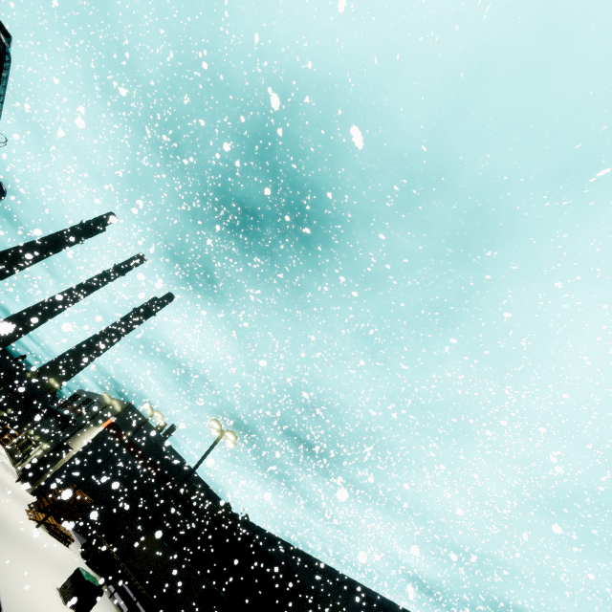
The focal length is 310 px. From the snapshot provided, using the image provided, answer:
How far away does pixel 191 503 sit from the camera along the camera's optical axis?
39938 mm

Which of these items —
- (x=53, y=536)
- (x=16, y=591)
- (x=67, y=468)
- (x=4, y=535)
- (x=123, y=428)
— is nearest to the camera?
(x=16, y=591)

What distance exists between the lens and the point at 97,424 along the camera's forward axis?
36.0 m

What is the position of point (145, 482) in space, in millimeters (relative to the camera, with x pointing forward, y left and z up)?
(36156, 18926, -20846)

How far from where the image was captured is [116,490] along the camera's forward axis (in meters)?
33.9

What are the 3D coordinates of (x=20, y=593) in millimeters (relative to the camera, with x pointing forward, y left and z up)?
(11680, 10895, -10968)

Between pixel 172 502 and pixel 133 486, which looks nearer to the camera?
pixel 133 486

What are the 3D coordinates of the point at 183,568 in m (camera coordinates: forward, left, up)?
(22.75, 9.14, -19.52)

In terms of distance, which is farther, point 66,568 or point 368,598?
point 368,598

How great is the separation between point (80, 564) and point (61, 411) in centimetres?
2710

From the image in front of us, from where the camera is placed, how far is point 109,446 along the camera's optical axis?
111 feet

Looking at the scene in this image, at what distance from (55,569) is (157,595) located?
8714 mm

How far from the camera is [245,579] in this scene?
26.9m

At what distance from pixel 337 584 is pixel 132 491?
24381 millimetres

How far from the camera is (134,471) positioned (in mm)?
35375

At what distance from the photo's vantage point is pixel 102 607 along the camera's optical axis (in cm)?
1720

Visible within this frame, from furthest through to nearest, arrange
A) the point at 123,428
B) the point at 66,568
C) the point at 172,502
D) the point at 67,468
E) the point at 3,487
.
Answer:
the point at 172,502 > the point at 123,428 > the point at 67,468 > the point at 3,487 > the point at 66,568

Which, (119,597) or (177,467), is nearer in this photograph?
(119,597)

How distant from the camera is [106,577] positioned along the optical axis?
1470 centimetres

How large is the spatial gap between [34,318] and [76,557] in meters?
27.3

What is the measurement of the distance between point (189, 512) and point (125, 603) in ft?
57.7

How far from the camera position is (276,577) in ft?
85.2

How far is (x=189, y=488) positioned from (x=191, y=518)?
12.7ft
